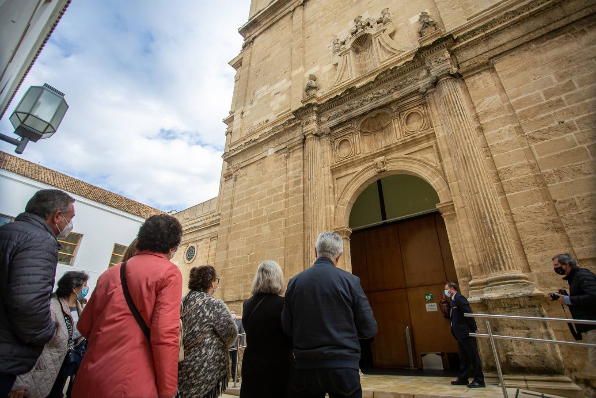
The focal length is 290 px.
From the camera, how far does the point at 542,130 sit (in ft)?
15.9

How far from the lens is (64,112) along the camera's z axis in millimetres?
3045

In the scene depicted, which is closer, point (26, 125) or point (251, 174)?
point (26, 125)

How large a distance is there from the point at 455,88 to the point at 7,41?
6.73 m

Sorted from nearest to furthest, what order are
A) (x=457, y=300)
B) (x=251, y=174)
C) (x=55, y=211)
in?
1. (x=55, y=211)
2. (x=457, y=300)
3. (x=251, y=174)

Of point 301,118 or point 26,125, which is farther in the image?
point 301,118

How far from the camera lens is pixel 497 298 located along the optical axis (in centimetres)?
416

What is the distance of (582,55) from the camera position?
4.86 metres

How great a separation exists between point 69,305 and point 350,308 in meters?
3.06

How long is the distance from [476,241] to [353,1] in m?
8.50

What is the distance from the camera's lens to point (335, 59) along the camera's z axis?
29.5 ft

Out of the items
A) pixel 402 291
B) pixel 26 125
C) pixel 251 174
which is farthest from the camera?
pixel 251 174

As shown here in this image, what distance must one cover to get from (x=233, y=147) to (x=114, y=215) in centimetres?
835

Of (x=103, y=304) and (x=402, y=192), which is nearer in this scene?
(x=103, y=304)

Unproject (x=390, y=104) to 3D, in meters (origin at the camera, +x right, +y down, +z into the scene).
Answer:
(2.25, -2.30, 7.03)

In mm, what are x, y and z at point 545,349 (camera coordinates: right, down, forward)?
(3234, 1957, 3768)

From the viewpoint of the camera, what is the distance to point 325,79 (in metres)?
9.05

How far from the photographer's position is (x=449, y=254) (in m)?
7.10

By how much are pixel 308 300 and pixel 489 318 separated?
11.5 ft

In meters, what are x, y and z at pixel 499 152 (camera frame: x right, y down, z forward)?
(3.57, -0.83, 5.12)

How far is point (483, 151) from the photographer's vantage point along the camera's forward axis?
527 centimetres

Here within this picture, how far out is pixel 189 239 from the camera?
14.6 meters

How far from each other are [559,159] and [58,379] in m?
7.07
